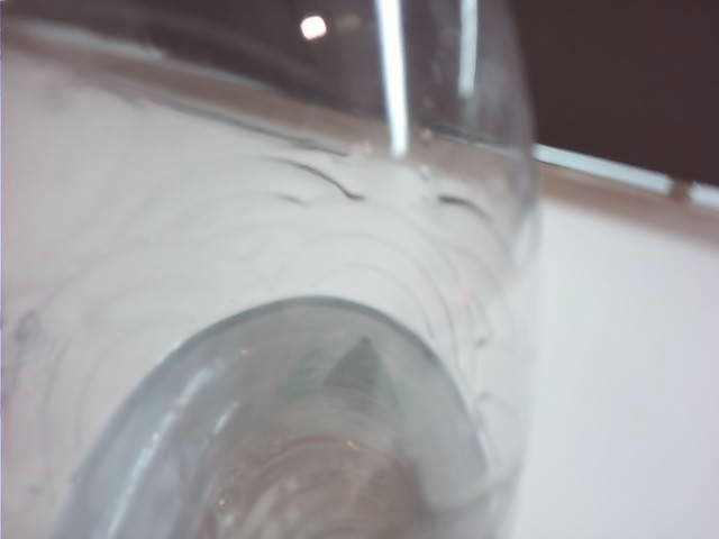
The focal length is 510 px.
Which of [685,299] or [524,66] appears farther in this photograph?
[524,66]

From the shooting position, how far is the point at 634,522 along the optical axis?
0.697 feet

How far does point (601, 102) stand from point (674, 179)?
0.11 m

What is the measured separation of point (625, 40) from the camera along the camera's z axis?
18.13 inches

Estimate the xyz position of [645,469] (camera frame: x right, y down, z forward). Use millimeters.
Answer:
(128, 93, 236)

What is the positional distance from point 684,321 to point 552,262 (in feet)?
0.30

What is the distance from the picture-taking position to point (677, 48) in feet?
1.47

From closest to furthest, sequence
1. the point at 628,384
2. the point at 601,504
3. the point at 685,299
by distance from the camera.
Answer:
the point at 601,504 < the point at 628,384 < the point at 685,299

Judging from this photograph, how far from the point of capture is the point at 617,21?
1.494 feet

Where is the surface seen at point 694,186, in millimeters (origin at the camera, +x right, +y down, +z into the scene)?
(328, -81, 511)

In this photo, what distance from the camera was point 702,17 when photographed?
42.7 centimetres

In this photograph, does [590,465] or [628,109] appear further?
[628,109]

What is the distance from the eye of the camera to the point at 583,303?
342mm

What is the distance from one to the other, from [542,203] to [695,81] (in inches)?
6.67

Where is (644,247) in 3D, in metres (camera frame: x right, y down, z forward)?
(0.229, -0.017, 0.423)

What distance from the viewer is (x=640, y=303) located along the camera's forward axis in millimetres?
351

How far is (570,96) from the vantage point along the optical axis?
19.83 inches

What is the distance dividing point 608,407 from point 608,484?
0.162 ft

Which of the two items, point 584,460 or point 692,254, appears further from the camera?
point 692,254

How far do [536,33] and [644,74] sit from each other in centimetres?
10.5

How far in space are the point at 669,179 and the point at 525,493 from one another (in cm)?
43.2

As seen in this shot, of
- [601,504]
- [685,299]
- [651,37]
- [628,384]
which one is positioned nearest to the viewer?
[601,504]

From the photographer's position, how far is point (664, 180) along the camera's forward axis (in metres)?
0.53
